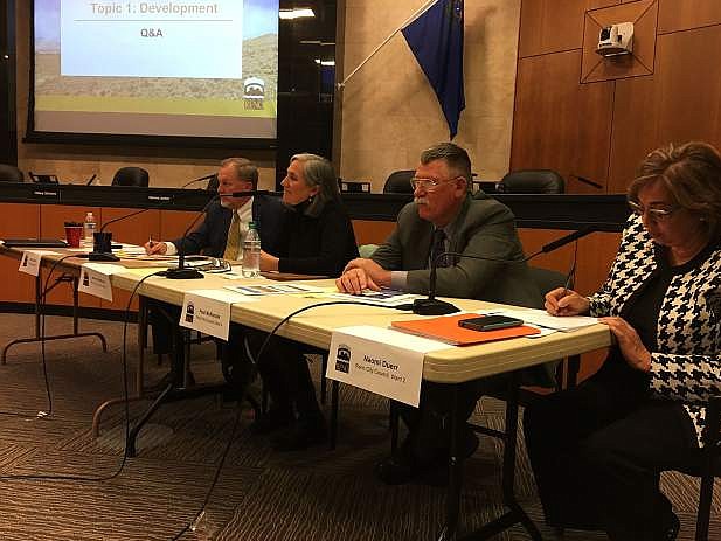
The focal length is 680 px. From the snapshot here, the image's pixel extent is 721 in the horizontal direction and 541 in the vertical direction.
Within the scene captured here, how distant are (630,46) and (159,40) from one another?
3.94 meters

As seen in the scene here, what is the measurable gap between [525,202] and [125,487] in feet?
7.20

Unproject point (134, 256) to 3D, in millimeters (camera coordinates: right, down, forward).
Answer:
(-907, -56, 2741)

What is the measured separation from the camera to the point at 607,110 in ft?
17.3

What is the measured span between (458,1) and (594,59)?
4.16 ft

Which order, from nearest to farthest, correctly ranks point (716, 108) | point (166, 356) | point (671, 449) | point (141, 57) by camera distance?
point (671, 449), point (166, 356), point (716, 108), point (141, 57)

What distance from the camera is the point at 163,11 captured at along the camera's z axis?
601 cm

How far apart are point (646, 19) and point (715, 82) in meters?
0.75

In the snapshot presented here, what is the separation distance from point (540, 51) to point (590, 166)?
1.06m

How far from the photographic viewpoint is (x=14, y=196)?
4.74 m

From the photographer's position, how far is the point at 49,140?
6323mm

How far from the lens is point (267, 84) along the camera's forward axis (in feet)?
19.6

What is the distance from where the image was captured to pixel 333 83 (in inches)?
231

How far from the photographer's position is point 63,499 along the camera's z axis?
1995 mm

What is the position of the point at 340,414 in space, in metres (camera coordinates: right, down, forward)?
(-0.08, 0.61, 2.91)

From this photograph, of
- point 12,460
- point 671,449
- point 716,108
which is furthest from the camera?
point 716,108

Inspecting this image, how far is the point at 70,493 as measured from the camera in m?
2.04

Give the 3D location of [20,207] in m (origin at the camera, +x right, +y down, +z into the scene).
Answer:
(-2.36, -0.44, 4.73)

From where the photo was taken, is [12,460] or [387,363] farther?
[12,460]

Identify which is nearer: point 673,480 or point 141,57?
point 673,480

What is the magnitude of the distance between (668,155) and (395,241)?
1.04 metres

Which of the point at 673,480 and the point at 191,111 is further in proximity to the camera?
the point at 191,111

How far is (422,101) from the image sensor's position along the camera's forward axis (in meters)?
6.11
